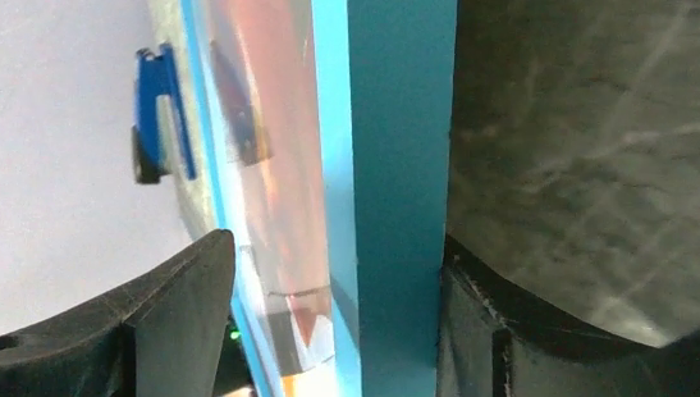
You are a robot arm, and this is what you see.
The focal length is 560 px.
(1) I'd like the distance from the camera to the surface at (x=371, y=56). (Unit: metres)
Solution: 0.099
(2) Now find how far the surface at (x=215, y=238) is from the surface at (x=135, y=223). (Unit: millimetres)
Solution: 673
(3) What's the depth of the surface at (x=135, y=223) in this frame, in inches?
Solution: 29.8
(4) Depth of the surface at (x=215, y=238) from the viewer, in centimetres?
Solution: 13.5
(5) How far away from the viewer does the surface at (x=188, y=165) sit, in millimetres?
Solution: 614
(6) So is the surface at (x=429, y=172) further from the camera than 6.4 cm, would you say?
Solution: yes
